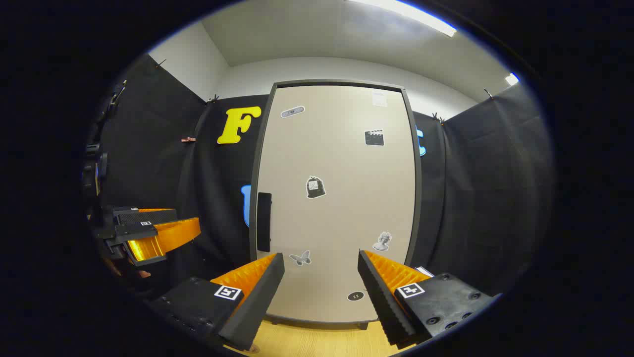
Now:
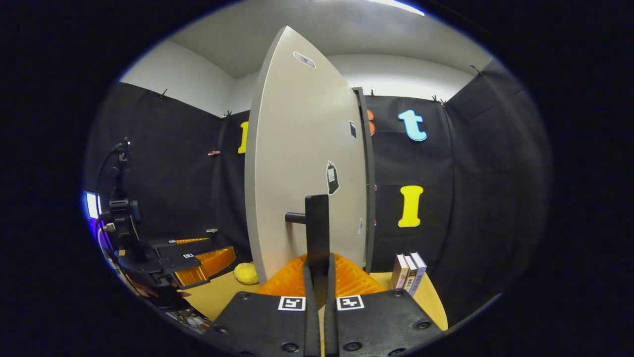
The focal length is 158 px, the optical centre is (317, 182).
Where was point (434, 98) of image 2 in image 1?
[434, 115]
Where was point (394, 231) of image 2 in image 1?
hidden
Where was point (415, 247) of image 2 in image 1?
hidden
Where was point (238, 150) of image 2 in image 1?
[218, 140]
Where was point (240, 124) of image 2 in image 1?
[226, 110]
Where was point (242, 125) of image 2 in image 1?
[229, 112]
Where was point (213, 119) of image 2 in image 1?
[197, 102]
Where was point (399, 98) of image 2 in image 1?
hidden
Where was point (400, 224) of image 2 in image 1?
hidden
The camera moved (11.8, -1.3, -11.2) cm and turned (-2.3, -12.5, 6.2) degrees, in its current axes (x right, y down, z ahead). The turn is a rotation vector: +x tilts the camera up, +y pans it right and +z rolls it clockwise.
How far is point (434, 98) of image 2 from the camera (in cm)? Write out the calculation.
Match in image 1: (434, 115)
Lens distortion: too large to triangulate
Depth ~ 83.1 cm
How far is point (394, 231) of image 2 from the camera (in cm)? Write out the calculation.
Match in image 1: hidden, so can't triangulate
Depth ~ 89.7 cm
